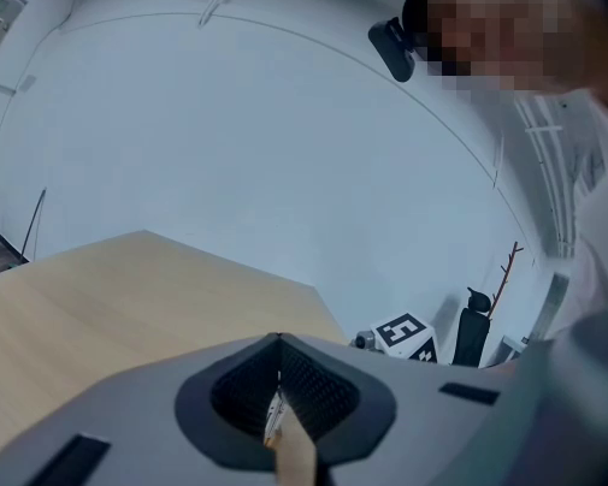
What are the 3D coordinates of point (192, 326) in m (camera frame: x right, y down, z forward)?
(-0.256, 0.199, 0.352)

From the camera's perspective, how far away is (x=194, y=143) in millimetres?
715

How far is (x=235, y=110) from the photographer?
72.7cm

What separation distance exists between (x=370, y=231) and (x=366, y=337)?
0.865 m

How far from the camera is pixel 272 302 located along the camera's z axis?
65.1 cm

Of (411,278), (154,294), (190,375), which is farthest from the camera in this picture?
(411,278)

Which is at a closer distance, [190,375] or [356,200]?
[190,375]

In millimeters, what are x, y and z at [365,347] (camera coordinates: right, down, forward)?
(87, 141, 227)

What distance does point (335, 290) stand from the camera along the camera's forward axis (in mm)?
1054

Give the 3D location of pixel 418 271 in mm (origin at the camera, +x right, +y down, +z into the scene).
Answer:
(795, 193, 1181)

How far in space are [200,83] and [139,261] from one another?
90.6 centimetres

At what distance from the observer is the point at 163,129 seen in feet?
2.140

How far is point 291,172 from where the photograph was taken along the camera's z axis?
0.859 m

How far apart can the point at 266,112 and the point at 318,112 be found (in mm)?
264

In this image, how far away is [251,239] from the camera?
0.884 metres

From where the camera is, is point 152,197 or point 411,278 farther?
point 411,278

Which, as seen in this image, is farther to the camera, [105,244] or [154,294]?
[105,244]

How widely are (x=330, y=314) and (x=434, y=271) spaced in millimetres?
972

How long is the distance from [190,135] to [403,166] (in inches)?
46.35

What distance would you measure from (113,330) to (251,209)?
728 millimetres

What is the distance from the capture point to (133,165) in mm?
646

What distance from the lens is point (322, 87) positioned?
79.5cm

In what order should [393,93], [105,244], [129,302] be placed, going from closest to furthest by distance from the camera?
[129,302], [105,244], [393,93]
